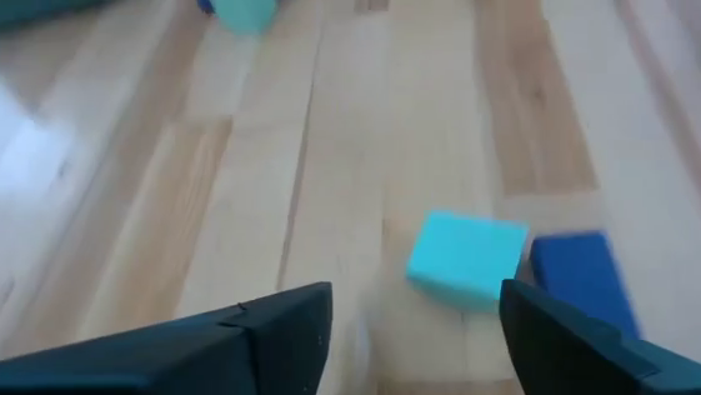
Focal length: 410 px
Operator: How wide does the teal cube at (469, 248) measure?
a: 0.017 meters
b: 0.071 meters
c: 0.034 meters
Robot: c
